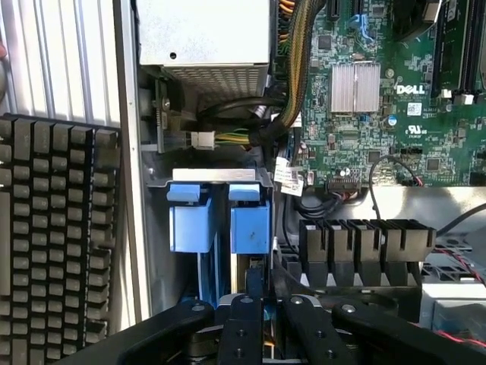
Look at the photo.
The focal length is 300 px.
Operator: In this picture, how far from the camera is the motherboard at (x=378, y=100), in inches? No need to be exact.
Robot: 11
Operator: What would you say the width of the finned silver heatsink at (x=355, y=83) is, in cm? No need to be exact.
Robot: 4
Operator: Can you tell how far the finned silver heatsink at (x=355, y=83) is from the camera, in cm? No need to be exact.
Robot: 27
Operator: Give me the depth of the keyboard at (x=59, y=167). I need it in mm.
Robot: 290
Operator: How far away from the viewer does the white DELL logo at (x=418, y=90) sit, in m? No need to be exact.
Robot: 0.28
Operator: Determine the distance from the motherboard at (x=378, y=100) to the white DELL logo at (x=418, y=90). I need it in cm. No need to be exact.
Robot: 4
